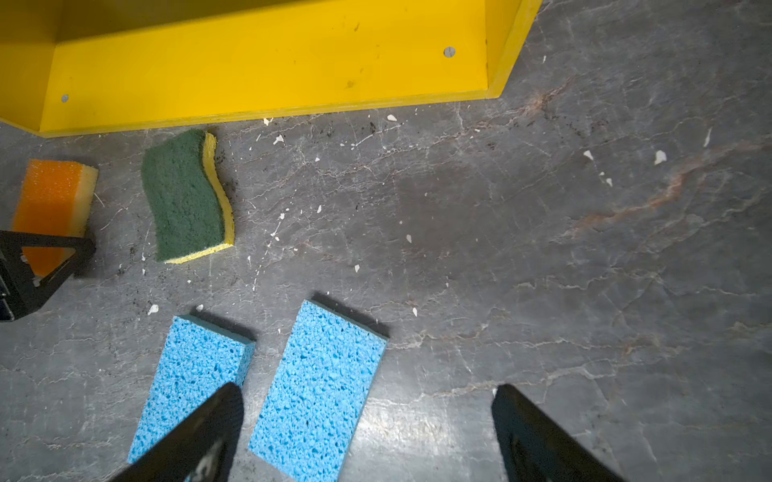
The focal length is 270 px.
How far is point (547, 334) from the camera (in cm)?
20.2
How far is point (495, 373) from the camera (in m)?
0.205
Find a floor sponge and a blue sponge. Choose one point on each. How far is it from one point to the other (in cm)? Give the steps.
Floor sponge: at (191, 209), depth ≈ 24.4 cm
Blue sponge: at (333, 352), depth ≈ 21.4 cm
Offset in the image plane ≈ 17.2 cm
Depth offset = 24.4 − 21.4 = 3.0 cm
Total distance = √(offset in the image plane² + depth offset²) = √(17.2² + 3.0²) = 17.5 cm
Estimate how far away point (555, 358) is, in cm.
19.9
